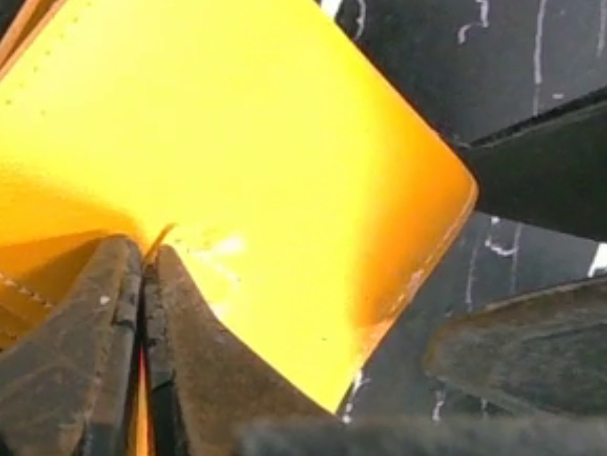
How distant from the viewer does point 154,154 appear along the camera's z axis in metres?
0.143

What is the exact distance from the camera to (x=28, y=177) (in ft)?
0.423

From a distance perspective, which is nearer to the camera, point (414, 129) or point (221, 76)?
point (221, 76)

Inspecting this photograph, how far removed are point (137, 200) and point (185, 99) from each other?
0.018 metres

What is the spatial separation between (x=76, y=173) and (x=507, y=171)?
0.391ft

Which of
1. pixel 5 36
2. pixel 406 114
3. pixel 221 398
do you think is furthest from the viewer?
pixel 406 114

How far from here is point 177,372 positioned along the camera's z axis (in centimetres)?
9.0

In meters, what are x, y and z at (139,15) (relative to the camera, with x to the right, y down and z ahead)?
(-0.024, -0.032, 0.131)

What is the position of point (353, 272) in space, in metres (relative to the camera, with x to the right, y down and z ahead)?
(0.009, 0.008, 0.182)

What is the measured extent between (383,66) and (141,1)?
0.082 metres

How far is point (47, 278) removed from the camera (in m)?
0.137

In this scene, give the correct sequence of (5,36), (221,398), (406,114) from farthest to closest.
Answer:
(406,114)
(5,36)
(221,398)

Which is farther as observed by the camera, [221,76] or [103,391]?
[221,76]

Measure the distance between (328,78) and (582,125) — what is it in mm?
76

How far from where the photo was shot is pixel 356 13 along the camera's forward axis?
0.190 metres

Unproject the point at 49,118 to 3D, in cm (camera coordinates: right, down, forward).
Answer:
(-3.7, -1.6, 12.8)

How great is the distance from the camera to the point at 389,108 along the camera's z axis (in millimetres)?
173

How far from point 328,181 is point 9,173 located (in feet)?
0.208

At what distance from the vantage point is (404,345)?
0.808 feet

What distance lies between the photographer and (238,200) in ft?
0.518

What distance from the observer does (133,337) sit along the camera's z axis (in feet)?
0.384
